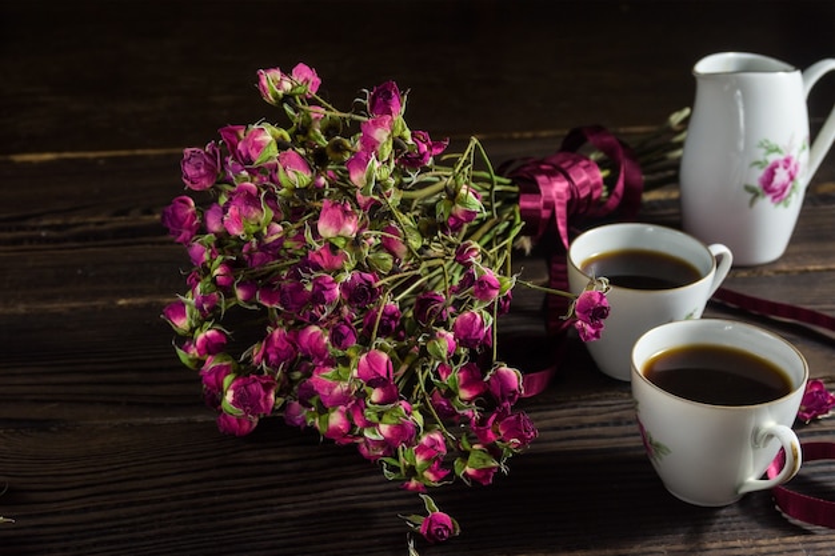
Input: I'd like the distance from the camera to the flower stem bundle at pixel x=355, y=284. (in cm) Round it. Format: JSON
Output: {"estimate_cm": 71}
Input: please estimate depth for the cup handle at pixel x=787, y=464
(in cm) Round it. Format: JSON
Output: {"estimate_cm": 70}
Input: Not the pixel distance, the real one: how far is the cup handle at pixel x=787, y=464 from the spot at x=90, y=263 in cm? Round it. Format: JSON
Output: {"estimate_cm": 46}
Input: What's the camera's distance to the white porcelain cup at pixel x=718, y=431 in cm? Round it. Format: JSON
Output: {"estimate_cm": 70}
